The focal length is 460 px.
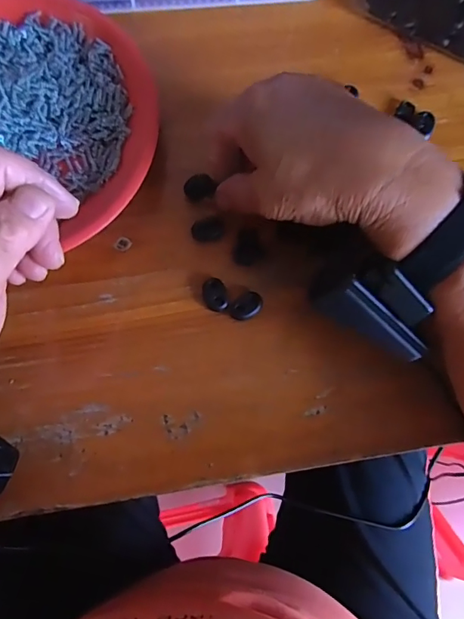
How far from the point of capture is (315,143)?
0.230 metres

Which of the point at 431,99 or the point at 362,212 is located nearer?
the point at 362,212

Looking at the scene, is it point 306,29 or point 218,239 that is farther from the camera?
point 306,29

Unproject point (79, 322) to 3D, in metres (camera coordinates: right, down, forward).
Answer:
(-0.098, 0.009, 0.294)

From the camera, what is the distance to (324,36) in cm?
36.3

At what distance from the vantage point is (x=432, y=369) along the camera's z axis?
0.935 ft

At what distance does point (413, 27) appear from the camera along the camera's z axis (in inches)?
14.16

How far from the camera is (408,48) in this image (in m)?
0.360

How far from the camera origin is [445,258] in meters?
0.225

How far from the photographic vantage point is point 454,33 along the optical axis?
1.155 feet

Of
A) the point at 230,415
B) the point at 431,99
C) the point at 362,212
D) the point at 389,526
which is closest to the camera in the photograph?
the point at 362,212

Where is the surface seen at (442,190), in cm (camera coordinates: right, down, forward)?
(9.7, -5.4, 21.9)

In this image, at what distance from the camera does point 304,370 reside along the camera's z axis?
0.968ft

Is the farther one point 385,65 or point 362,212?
point 385,65

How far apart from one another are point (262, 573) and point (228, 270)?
0.264 meters

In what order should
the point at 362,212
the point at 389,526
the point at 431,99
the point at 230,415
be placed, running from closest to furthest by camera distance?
the point at 362,212 → the point at 230,415 → the point at 431,99 → the point at 389,526

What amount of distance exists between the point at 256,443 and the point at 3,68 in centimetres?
30.1

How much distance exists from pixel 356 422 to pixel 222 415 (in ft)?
0.280

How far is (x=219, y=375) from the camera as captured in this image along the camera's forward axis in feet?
0.957

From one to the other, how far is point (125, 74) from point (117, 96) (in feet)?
0.052

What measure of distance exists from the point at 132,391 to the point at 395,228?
179mm

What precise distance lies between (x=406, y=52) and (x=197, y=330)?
0.261 metres

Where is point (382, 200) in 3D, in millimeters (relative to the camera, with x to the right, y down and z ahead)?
(71, -50, 222)
